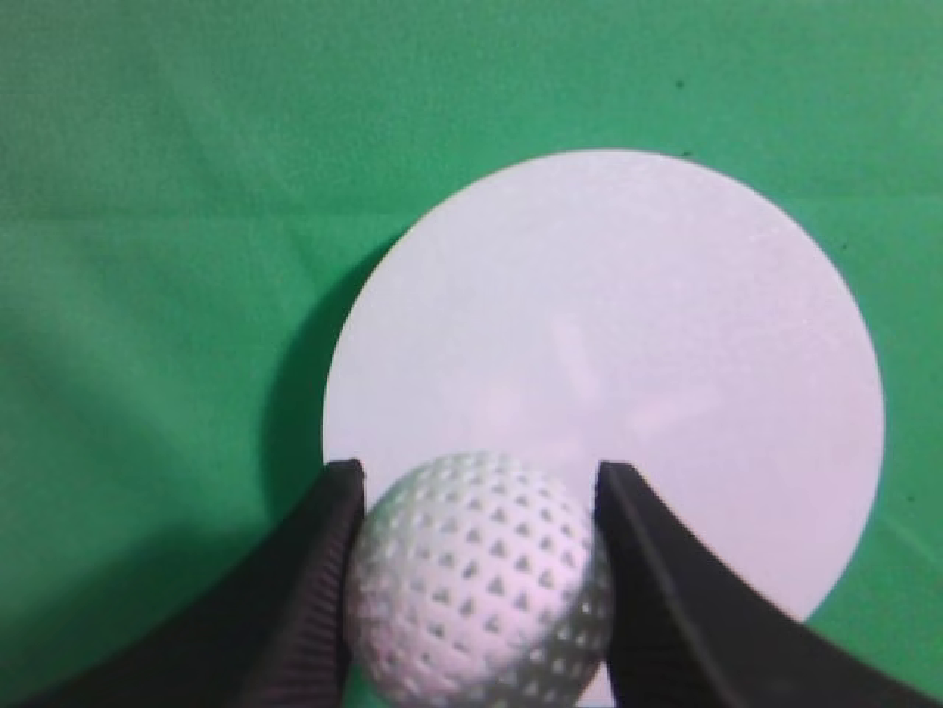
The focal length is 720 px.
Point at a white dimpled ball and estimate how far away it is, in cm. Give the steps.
Location: (479, 605)
Opposite edges: (348, 580), (610, 580)
Size in pixels = 610 − 348 = 262 px
Actual size ≈ 3.5 cm
Depth = focal length × actual size ÷ size in pixels = 720 × 3.5 ÷ 262 = 9.6 cm
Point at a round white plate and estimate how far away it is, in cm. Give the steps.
Location: (597, 306)
Opposite edges: (364, 289), (882, 427)
Size in pixels = √((882 − 364)² + (427 − 289)²) = 536 px
Actual size ≈ 11.6 cm
Depth = focal length × actual size ÷ size in pixels = 720 × 11.6 ÷ 536 = 15.6 cm
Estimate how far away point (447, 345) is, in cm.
16.1
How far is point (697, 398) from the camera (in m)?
0.16
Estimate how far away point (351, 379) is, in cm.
16.2
